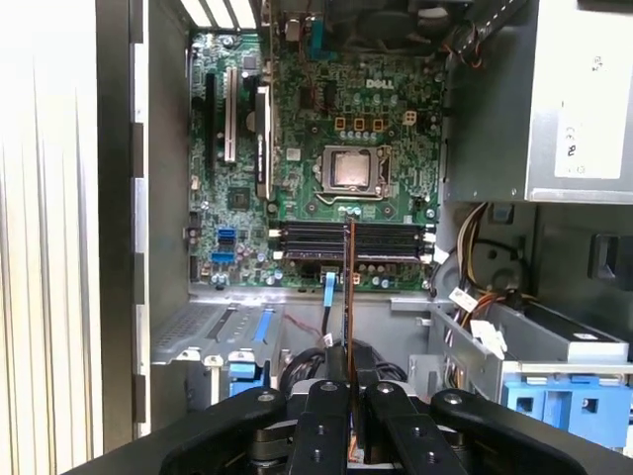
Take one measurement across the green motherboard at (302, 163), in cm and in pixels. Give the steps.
Actual span: about 24.3 cm
Edges: (190, 159), (438, 169)
Apparent span = sqrt((438 - 190)^2 + (169 - 159)^2) = 248 px
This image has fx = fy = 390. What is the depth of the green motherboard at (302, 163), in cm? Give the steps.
Depth = focal length * actual span / apparent span = 390 * 24.3 / 248 = 38.2 cm
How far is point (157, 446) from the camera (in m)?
0.09
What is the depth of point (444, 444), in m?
0.09
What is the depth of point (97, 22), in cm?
21.9
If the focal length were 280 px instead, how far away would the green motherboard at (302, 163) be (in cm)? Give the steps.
Depth = focal length * actual span / apparent span = 280 * 24.3 / 248 = 27.4 cm
